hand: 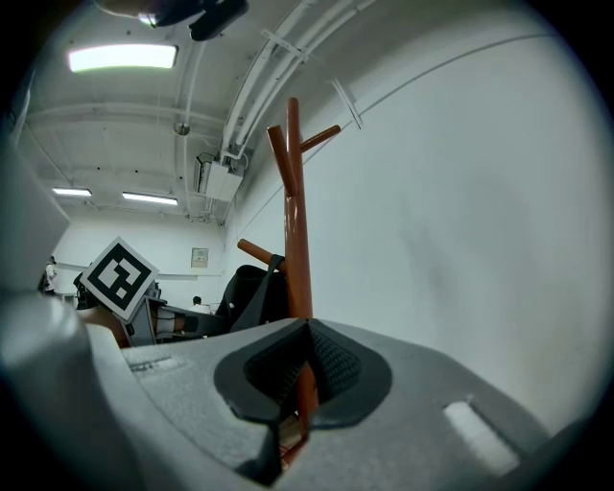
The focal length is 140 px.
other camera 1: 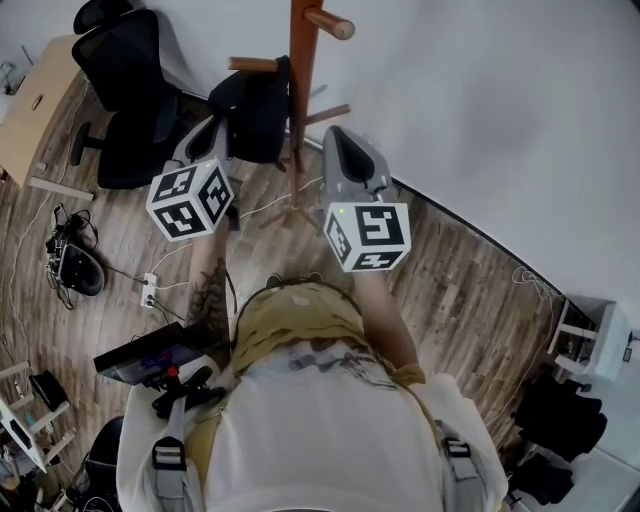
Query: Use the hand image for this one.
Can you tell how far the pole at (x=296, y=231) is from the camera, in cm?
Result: 18.7 centimetres
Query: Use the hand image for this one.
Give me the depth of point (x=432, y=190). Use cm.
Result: 40.4 centimetres
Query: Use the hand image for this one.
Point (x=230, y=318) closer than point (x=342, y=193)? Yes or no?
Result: yes
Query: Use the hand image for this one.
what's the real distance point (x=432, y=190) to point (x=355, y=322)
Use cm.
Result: 62.4 centimetres
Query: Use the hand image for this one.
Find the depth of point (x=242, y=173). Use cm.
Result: 210.0 centimetres
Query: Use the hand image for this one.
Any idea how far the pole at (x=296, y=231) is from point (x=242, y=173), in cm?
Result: 248.4 centimetres
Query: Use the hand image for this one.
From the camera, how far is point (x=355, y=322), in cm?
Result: 60.1 centimetres
